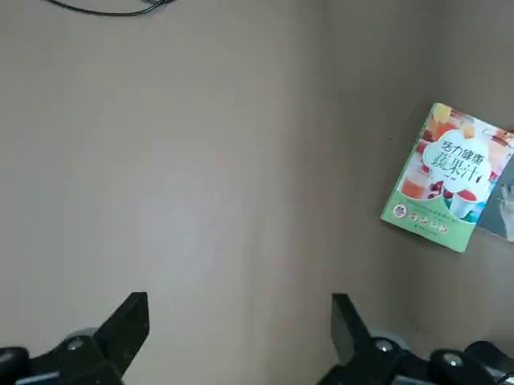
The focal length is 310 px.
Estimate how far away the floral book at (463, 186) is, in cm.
57.9
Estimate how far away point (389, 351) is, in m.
0.092
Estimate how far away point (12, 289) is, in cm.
61.2
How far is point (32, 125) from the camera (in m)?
0.570
